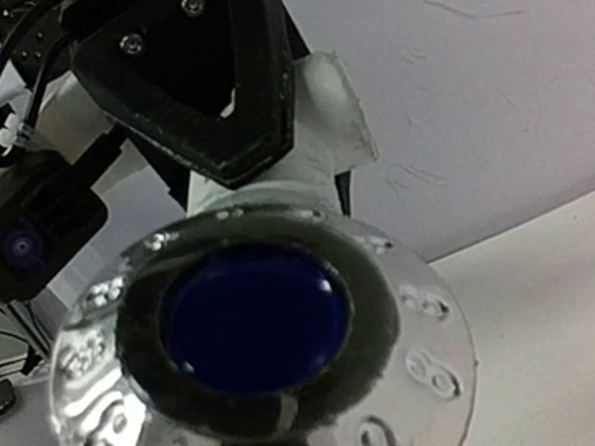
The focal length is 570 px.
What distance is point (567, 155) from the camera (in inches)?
26.03

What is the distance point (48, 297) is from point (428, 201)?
1.729 feet

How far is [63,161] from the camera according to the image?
0.184 metres

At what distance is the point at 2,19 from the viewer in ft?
0.931

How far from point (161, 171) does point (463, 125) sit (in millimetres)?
514

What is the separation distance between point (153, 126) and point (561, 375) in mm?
482

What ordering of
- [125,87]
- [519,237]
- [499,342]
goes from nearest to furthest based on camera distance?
[125,87], [499,342], [519,237]

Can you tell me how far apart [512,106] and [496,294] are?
0.711 feet

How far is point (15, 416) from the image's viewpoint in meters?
0.742

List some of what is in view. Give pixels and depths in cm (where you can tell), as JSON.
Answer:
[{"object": "fitting", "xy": [324, 133], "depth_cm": 14.4}, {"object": "knob", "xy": [262, 380]}]

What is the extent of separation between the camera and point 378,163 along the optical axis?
0.659 m

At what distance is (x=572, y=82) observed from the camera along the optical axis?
0.614 meters

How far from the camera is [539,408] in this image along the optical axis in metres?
0.470

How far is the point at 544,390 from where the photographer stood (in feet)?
1.582

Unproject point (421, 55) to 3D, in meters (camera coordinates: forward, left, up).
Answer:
(0.595, -0.137, 0.181)

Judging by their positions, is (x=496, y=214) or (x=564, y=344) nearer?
(x=564, y=344)

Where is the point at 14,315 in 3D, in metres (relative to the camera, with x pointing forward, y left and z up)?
(0.734, 0.396, -0.139)

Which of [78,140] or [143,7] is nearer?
[143,7]
